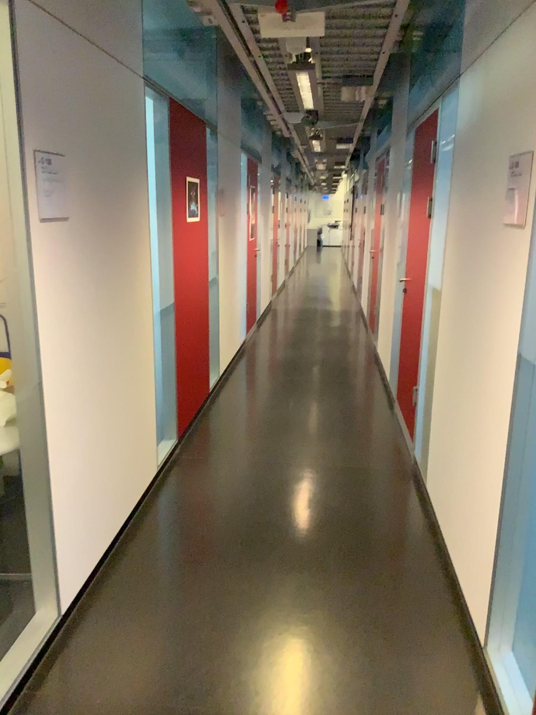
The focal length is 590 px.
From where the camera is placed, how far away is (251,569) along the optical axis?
8.55 ft

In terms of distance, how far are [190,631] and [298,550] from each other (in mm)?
713

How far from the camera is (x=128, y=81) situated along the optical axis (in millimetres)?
2713

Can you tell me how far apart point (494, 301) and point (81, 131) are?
1584 mm

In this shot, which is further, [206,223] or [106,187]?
[206,223]

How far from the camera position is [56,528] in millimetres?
2100

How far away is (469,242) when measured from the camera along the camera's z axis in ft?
7.87

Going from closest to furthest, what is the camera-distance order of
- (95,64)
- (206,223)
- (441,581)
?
(95,64) < (441,581) < (206,223)

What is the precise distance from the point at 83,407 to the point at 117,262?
2.25 feet

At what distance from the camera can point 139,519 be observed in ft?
9.92

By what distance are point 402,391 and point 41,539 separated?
117 inches

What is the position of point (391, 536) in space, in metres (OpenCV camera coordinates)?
(0.60, 0.91, 2.89)

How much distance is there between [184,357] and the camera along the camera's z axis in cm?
414

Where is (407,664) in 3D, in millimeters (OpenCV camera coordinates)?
(491, 1099, 2074)

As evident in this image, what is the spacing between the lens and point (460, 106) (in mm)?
2666

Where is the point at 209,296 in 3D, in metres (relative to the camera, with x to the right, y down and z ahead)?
(-0.45, -0.42, 4.64)

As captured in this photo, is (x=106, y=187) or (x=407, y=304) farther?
(x=407, y=304)

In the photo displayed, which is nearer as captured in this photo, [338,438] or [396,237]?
[338,438]

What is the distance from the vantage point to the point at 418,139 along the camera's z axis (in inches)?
156

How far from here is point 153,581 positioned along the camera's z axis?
251cm

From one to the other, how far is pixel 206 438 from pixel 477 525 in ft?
7.84

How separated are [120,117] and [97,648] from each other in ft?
7.01

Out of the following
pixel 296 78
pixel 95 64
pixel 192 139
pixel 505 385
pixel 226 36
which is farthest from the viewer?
pixel 192 139
